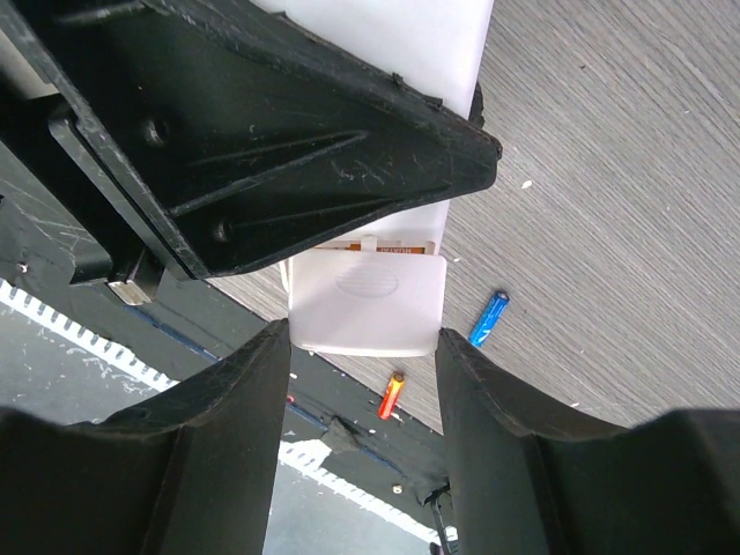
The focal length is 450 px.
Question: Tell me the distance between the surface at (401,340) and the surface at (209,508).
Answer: 0.078 m

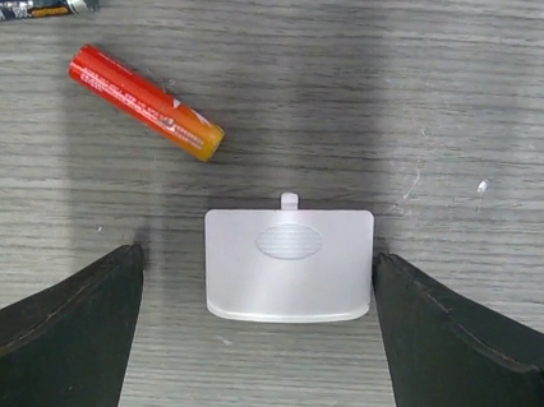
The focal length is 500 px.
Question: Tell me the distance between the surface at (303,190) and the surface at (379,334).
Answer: 0.053 m

